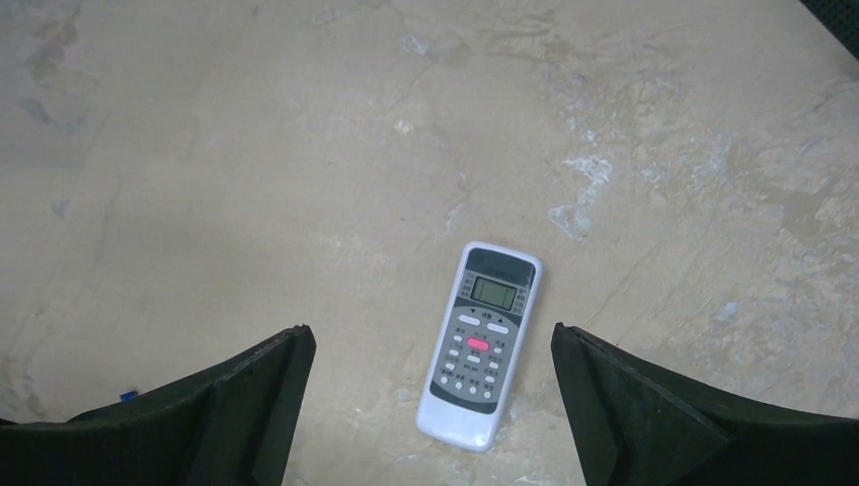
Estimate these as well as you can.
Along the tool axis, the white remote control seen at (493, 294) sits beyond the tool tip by 9.3cm.
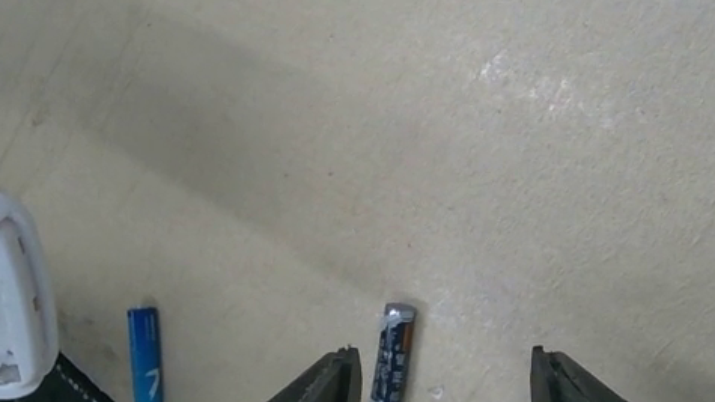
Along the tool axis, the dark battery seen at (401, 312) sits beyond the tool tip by 4.6cm.
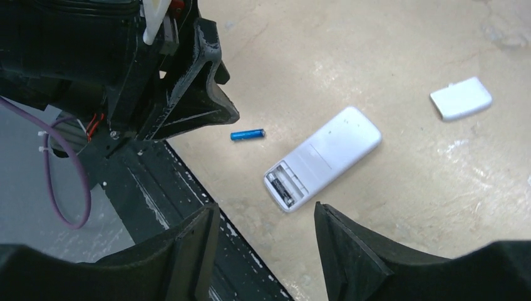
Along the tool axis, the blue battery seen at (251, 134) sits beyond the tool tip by 16.6cm.
